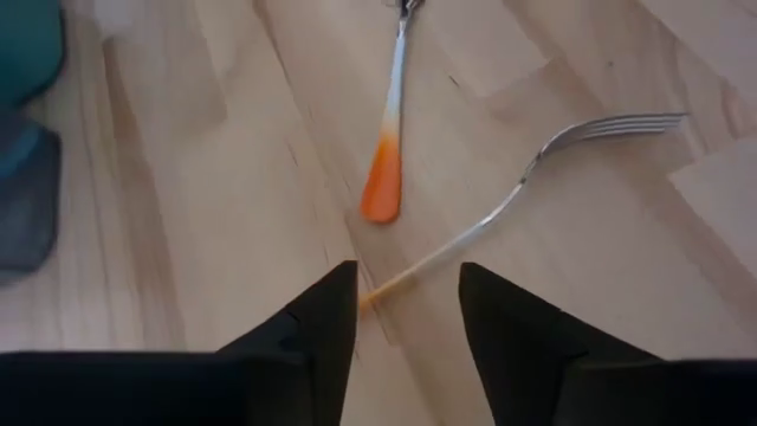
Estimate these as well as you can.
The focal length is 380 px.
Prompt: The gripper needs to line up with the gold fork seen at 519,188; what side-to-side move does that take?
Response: right 0.056 metres

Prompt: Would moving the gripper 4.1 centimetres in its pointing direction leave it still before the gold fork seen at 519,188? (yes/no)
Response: yes

